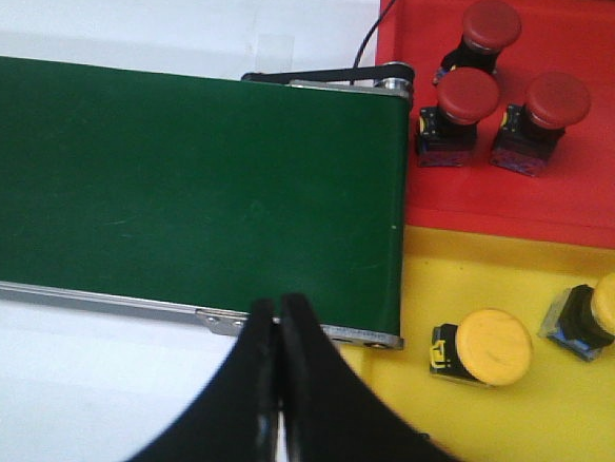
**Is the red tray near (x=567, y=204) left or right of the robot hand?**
right

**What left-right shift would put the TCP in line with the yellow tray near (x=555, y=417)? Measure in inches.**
7 right

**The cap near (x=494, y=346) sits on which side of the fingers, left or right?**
right

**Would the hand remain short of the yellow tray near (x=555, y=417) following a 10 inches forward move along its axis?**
No

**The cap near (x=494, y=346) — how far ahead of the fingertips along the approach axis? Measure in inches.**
5

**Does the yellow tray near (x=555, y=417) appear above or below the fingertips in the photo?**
Below

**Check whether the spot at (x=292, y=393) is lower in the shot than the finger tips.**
Yes

